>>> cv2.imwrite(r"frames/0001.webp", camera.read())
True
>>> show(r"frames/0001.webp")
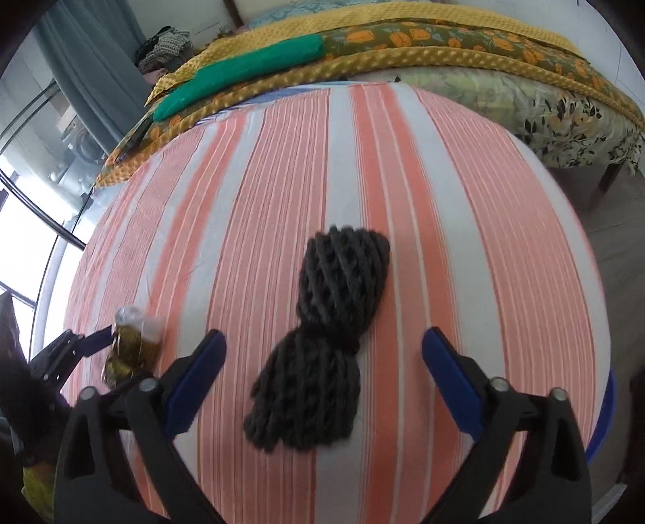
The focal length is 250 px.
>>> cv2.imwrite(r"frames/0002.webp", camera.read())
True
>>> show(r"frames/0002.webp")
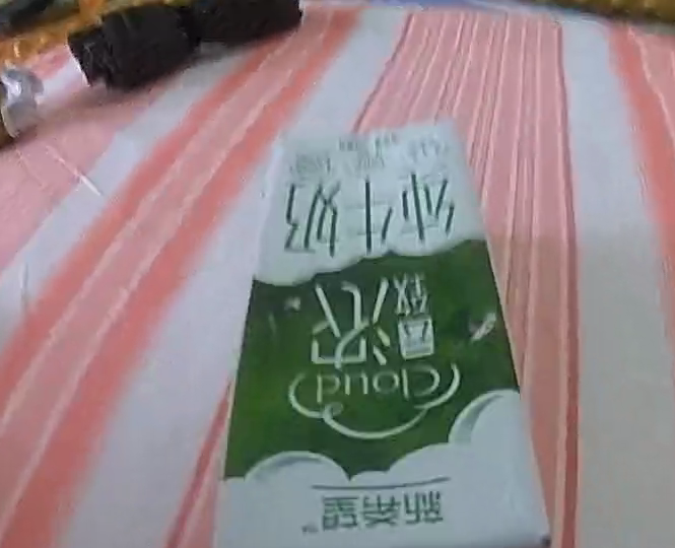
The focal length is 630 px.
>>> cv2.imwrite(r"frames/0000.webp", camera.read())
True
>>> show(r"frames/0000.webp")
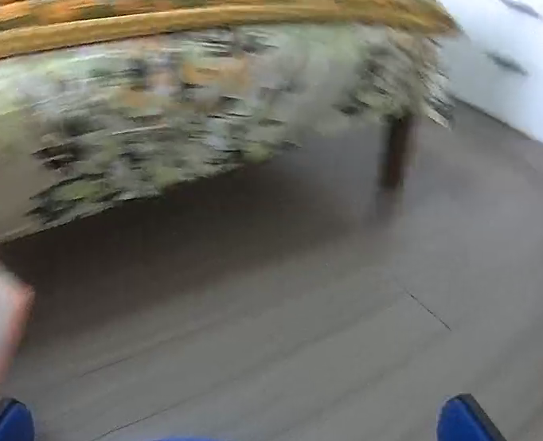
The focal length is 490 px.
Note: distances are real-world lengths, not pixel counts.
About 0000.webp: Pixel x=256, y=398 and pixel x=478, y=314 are 47.5 centimeters apart.
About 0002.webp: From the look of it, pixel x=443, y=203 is 13.3 centimeters from the camera.
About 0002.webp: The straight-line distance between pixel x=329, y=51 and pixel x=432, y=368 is 26.1 centimeters.
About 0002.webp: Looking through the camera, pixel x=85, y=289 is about 19.1 centimeters away.
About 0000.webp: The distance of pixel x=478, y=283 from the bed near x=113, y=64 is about 80.5 centimeters.
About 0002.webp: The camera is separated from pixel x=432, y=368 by 9.9 centimeters.
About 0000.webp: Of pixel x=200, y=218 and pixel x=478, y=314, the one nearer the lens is pixel x=478, y=314.
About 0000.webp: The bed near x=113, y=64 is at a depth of 65.0 centimeters.
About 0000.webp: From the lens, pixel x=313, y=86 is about 87.0 centimeters away.
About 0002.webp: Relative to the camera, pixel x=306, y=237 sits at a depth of 13.2 centimeters.
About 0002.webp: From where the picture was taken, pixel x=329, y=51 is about 32.1 centimeters away.
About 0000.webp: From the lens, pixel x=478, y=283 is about 96.1 centimeters away.
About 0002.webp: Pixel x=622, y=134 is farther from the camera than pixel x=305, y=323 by 12.4 centimeters.
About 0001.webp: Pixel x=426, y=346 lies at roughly 10.9 centimeters from the camera.
